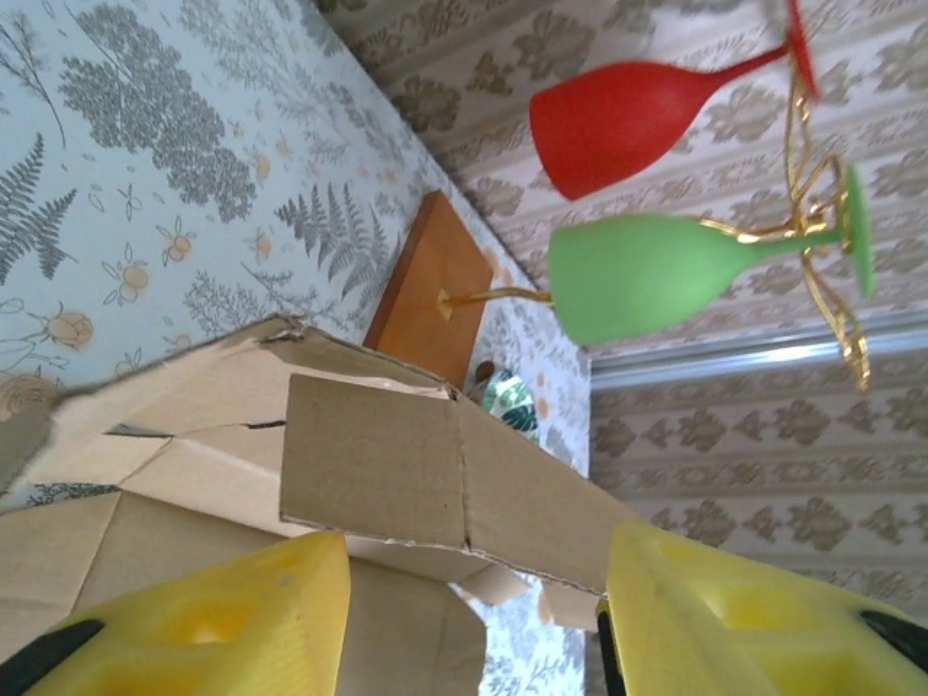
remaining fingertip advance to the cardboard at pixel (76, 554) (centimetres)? 11.7 centimetres
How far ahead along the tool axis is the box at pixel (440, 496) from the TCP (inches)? 1.7 inches
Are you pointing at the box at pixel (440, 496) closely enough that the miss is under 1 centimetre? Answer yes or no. no
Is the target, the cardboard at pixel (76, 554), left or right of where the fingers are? left
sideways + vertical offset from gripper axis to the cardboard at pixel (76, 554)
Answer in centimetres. left 18.0 centimetres, then down 12.2 centimetres
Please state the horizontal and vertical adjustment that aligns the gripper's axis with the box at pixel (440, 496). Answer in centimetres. left 0.9 centimetres, then down 2.4 centimetres
